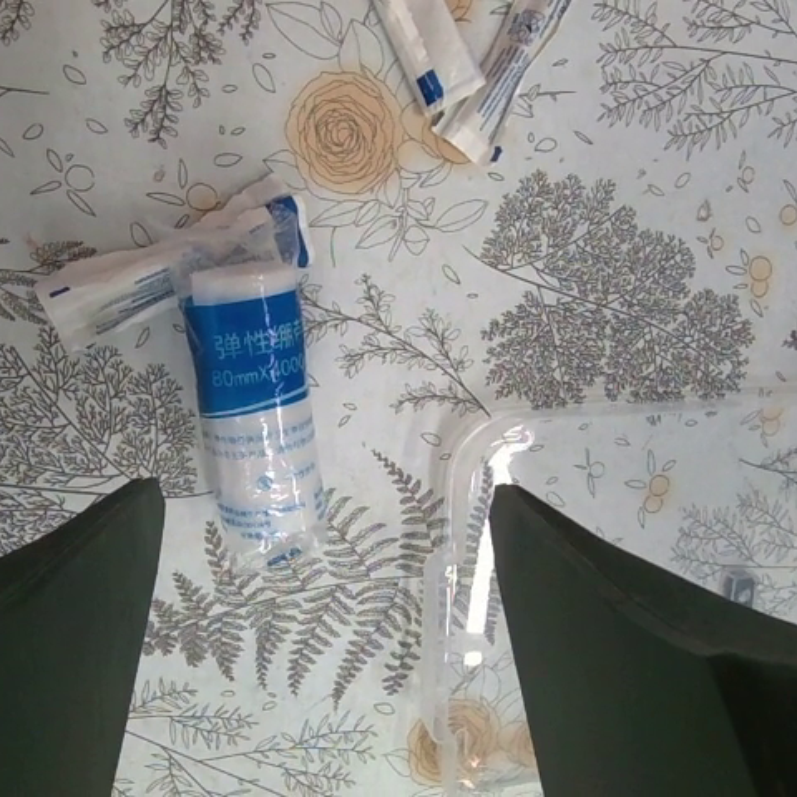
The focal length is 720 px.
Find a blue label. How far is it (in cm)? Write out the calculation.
Location: (244, 332)
Edge pixels: (193, 359), (302, 347)
Apparent size = √((302 - 193)² + (359 - 347)²) = 110 px
True size ≈ 3.2 cm
Distance from the camera = focal length · true size / apparent size = 720 · 3.2 / 110 = 20.9 cm
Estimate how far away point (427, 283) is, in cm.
25.0
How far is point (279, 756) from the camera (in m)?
0.271
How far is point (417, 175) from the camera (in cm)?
24.2
